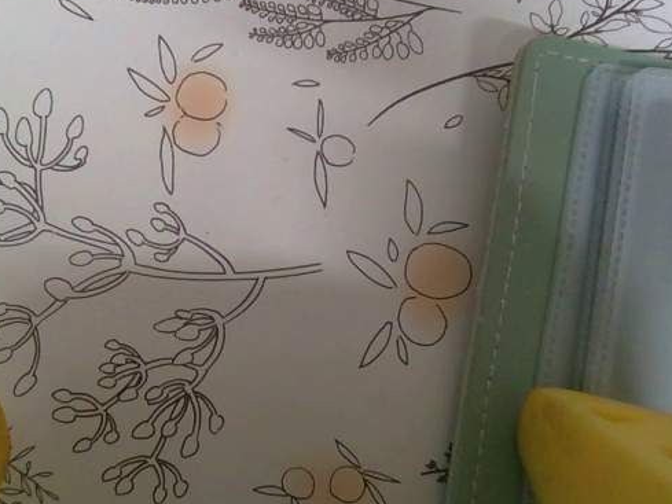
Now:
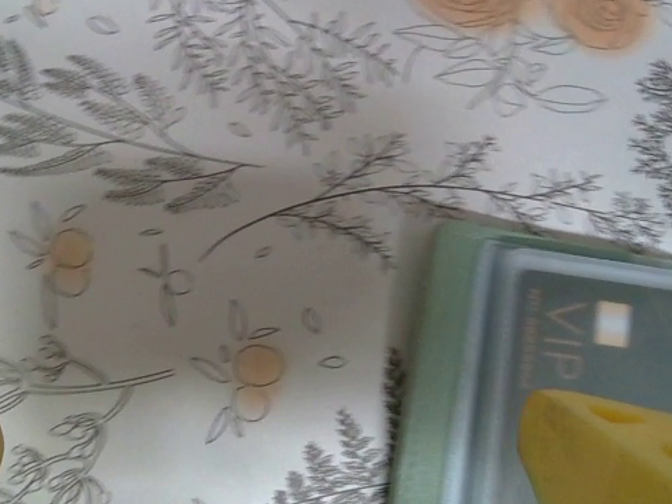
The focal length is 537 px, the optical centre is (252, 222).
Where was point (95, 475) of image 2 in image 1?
[207, 392]
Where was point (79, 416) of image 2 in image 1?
[193, 311]
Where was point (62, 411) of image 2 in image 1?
[172, 301]
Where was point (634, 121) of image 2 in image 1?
out of view
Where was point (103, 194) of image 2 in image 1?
[248, 31]
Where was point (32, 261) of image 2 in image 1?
[151, 108]
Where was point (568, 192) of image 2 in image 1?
out of view
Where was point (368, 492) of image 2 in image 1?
hidden
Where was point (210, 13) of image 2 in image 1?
out of view
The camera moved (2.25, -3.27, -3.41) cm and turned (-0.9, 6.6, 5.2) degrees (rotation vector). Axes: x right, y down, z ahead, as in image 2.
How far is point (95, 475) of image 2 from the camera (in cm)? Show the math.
Same point in image 1: (207, 392)
Lens distortion: small
Corrected for the turn = (207, 392) rotated by (0.9, -6.6, -5.2) degrees = (160, 391)
Parallax in y = 391 - 475 = -84 px
Pixels from centre = 391 - 222 = 169 px
Depth = (focal length * move down - pixels from centre * move ahead) / parallax = (537 * (-3.27) - 169 * (-3.41)) / (-84) = (-1755.99 - (-576.29)) / (-84) = -1179.7 / (-84) = 14.0 cm
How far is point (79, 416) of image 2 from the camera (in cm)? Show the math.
Same point in image 1: (193, 311)
Lens distortion: small
Corrected for the turn = (193, 311) rotated by (0.9, -6.6, -5.2) degrees = (138, 312)
Parallax in y = 312 - 416 = -104 px
Pixels from centre = 312 - 222 = 90 px
Depth = (focal length * move down - pixels from centre * move ahead) / parallax = (537 * (-3.27) - 90 * (-3.41)) / (-104) = (-1755.99 - (-306.9)) / (-104) = -1449.09 / (-104) = 13.9 cm
